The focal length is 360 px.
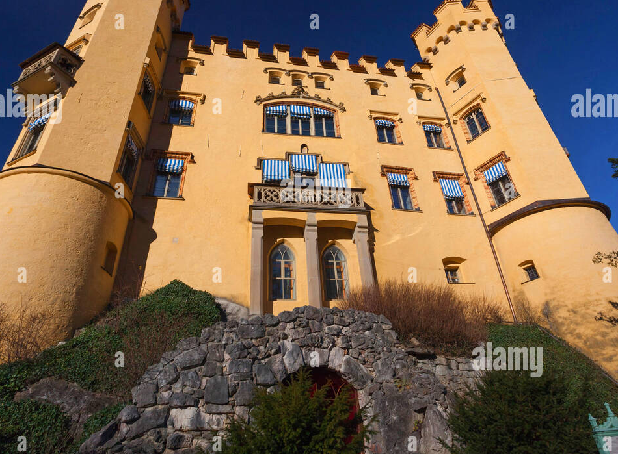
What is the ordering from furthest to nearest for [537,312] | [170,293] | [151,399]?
[537,312] > [170,293] > [151,399]

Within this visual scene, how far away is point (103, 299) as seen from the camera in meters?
12.5

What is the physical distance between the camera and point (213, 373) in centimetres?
887

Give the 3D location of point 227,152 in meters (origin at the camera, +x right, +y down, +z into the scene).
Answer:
(-3.99, -3.67, 17.91)

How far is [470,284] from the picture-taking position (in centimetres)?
1649

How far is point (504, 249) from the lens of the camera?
16911 mm

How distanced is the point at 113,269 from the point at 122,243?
3.67ft

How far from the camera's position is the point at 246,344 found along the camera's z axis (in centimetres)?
934

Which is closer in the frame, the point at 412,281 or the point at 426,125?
the point at 412,281

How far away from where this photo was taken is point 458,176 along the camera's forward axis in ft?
64.3

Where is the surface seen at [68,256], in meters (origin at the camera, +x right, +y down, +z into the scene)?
(-7.34, 0.89, 11.31)

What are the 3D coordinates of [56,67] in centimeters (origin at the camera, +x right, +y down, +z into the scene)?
(-962, -609, 1402)

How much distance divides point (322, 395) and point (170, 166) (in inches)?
535

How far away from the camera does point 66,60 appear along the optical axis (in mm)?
14725

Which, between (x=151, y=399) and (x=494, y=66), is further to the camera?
(x=494, y=66)

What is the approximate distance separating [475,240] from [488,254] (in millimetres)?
862

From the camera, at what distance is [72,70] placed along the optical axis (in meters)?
14.7

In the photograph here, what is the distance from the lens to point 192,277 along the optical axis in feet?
47.5

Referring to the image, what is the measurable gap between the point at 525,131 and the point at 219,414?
18223mm

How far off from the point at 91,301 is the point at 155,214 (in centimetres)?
486

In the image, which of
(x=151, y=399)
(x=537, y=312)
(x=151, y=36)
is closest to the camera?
(x=151, y=399)

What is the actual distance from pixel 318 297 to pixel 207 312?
415 cm

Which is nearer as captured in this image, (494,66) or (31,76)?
(31,76)
